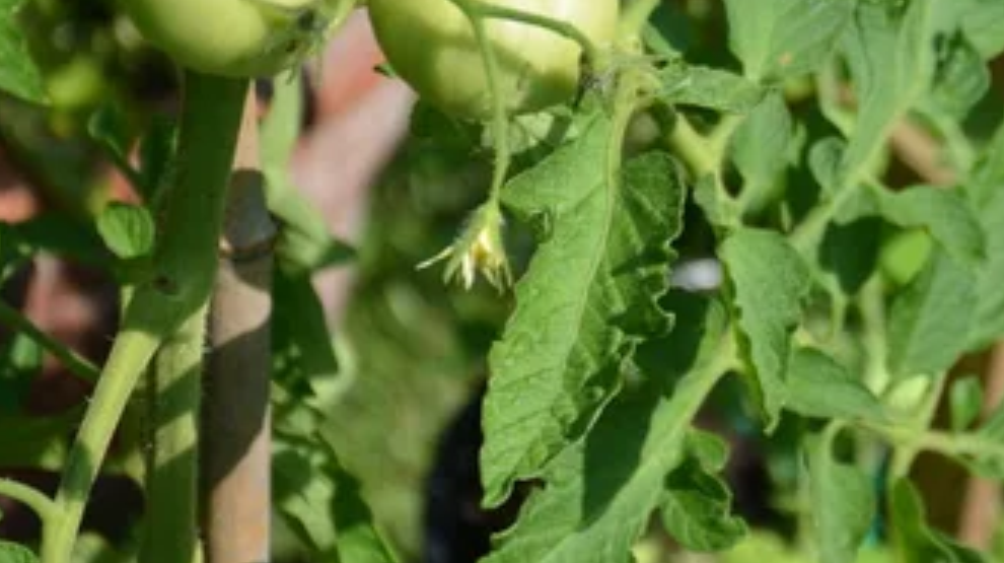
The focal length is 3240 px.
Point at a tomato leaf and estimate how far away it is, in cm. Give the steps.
Pixel: (579, 296)
Edges: (497, 503), (619, 126)
Span in pixels = sqrt((619 - 497)^2 + (503 - 126)^2) = 396 px
True span ≈ 10.1 cm
Distance = focal length * true span / span in pixels = 3240 * 10.1 / 396 = 82.6 cm
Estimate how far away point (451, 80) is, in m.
0.81
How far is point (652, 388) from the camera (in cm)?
98.1
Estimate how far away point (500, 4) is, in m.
0.80
